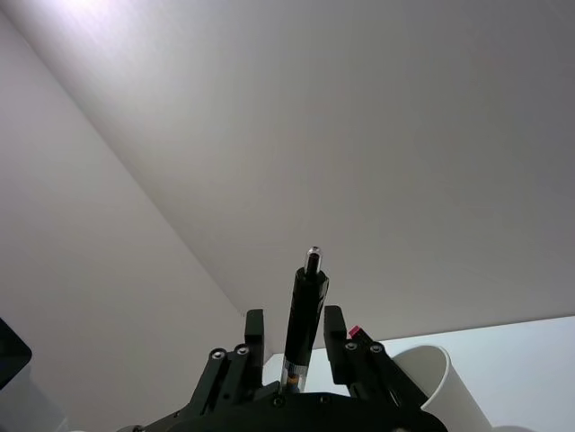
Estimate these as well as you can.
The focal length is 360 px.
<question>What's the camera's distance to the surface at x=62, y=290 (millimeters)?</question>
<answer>735 mm</answer>
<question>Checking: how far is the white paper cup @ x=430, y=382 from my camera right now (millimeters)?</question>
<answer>317 mm</answer>
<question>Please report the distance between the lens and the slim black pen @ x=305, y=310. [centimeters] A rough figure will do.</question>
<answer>14 cm</answer>
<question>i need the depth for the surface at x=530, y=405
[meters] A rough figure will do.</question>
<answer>0.33 m</answer>
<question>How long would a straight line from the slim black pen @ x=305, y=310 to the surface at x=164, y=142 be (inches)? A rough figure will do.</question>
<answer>27 in</answer>
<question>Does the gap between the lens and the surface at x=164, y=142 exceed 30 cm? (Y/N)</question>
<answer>Y</answer>
